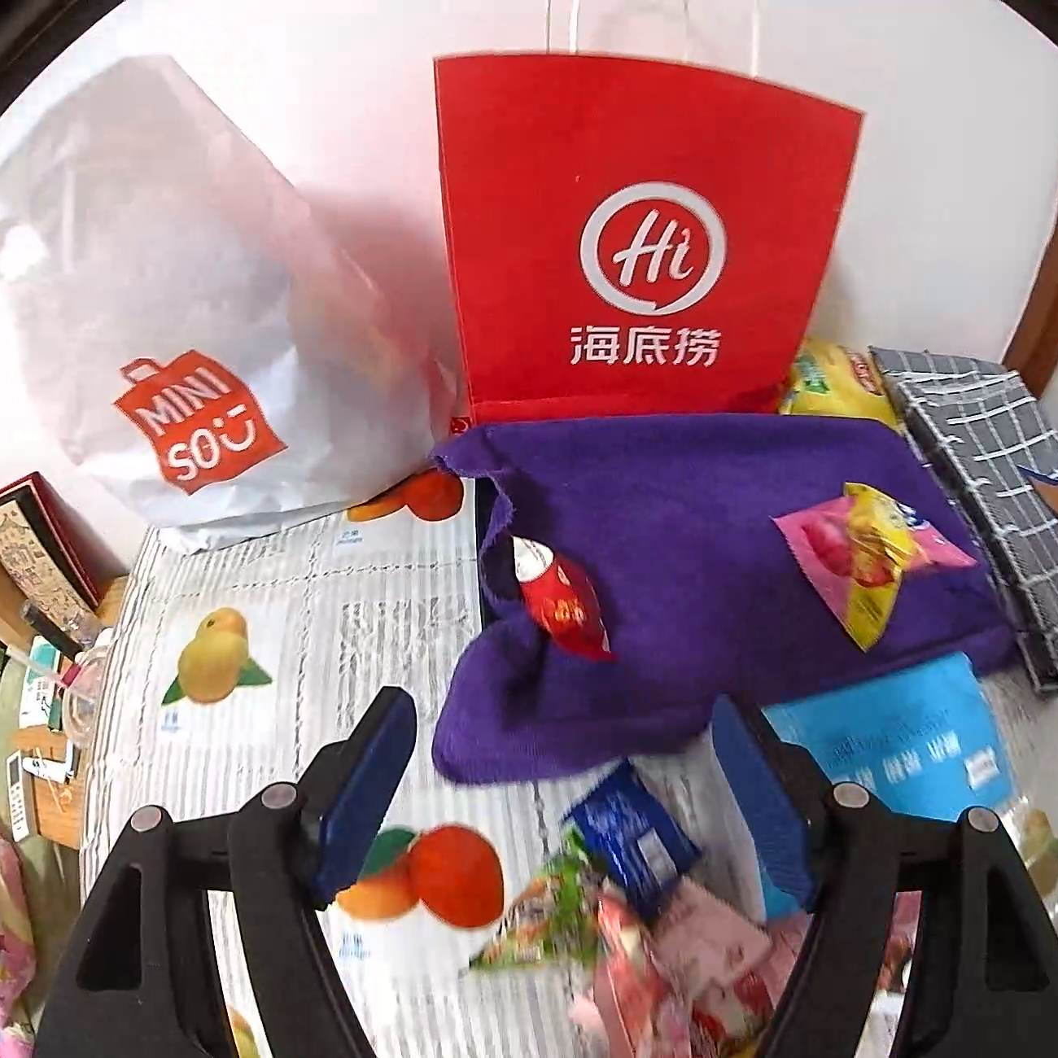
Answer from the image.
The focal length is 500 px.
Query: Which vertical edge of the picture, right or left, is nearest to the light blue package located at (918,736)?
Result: Right.
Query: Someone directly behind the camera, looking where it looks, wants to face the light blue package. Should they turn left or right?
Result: Right.
